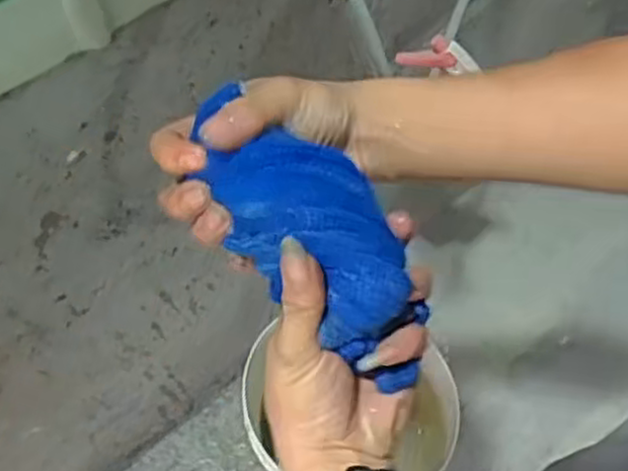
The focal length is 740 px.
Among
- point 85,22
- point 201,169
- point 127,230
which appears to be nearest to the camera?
point 201,169

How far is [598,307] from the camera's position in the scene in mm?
1390

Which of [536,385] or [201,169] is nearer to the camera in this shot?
[201,169]

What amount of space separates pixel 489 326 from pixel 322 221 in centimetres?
109.9

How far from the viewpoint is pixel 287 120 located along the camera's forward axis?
38.9 centimetres

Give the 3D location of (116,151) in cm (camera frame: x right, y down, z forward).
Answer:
(-17.6, -7.5, 65.8)

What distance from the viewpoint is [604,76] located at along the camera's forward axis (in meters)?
0.407

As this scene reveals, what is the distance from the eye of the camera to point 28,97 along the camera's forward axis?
53.7 centimetres

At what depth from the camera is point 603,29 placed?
129.5 centimetres

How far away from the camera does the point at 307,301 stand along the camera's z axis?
33.8 centimetres

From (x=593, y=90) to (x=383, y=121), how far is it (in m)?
0.116

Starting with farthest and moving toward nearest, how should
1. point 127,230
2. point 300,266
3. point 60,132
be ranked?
point 127,230
point 60,132
point 300,266

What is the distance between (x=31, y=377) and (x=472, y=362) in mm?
814

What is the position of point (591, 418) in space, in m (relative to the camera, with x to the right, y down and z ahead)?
(0.488, 0.321, 1.308)

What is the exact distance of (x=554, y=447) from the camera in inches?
50.18

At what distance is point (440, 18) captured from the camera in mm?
880

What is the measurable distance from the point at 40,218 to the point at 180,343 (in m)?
0.442

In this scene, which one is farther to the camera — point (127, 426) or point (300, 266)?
point (127, 426)

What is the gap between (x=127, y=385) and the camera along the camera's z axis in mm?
1033

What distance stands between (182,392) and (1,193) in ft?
2.094

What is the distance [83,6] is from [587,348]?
1.168 m

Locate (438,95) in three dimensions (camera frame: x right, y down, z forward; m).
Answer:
(0.071, -0.080, 0.424)

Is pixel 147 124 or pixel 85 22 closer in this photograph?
pixel 85 22
